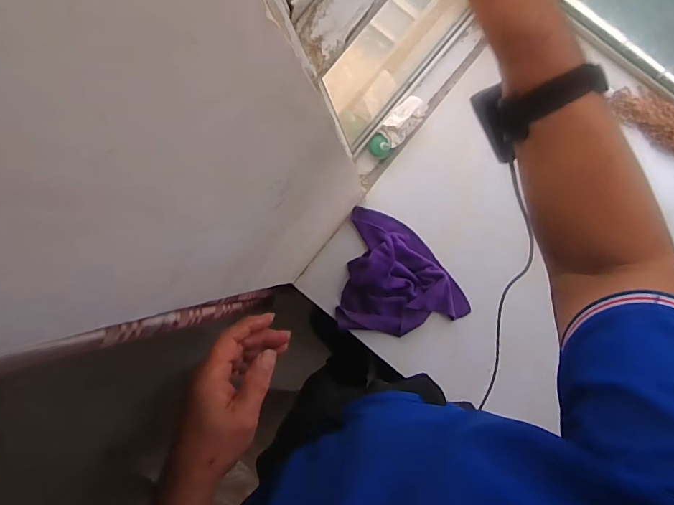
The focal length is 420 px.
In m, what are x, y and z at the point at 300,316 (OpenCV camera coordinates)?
(-0.126, 0.231, 1.525)

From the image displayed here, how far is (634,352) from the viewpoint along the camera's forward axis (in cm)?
24.8

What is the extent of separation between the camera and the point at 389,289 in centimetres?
80.4

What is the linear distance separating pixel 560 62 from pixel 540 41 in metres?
0.021

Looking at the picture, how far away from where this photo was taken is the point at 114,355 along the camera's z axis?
2.083 m

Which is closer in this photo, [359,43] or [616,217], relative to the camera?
[616,217]

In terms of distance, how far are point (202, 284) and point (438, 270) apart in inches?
19.73

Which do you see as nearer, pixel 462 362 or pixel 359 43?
pixel 462 362

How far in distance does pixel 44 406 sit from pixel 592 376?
223.7 cm

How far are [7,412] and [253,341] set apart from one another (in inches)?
76.30

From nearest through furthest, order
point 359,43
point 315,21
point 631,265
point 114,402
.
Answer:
1. point 631,265
2. point 315,21
3. point 359,43
4. point 114,402

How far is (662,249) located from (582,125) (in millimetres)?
112

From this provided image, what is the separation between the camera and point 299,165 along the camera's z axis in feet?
1.285

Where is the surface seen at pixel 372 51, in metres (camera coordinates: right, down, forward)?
(0.137, -0.750, 1.556)

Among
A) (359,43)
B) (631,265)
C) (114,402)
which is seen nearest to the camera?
(631,265)

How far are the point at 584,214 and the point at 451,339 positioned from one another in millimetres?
530

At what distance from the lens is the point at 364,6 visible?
354 millimetres

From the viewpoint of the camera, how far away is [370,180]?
33.43 inches

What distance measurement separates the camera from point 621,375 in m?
0.246

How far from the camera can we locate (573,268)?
1.055 feet

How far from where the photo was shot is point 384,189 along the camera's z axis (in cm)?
82.6

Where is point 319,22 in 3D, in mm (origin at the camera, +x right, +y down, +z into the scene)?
(-13, -193, 355)

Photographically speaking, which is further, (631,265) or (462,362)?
(462,362)
